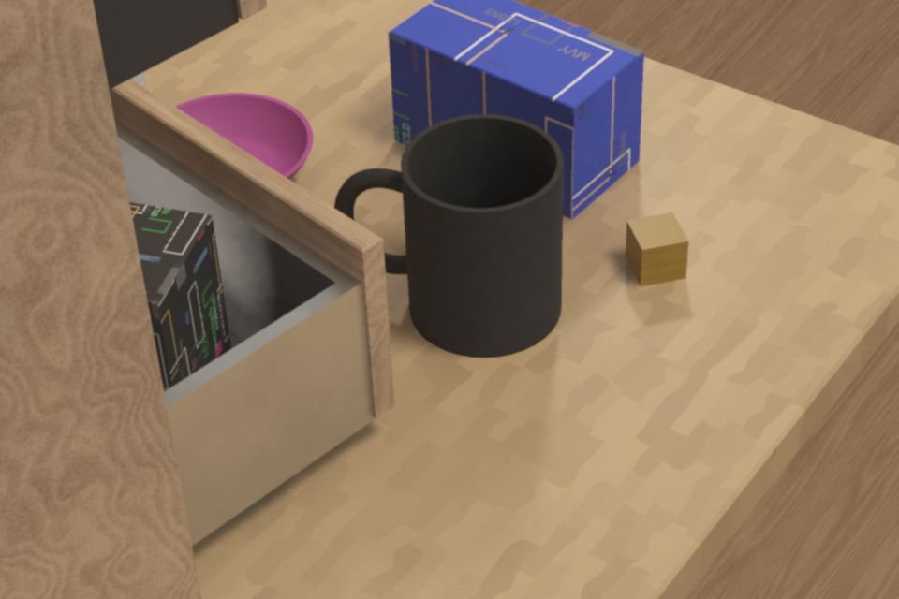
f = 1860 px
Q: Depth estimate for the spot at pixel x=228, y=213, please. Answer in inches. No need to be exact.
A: 34
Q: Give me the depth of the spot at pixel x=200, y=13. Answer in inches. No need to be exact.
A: 26
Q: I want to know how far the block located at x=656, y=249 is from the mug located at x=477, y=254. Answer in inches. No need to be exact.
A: 4
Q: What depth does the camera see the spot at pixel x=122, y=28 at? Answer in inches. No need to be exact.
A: 25
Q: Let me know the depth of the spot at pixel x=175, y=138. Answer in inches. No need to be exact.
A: 34
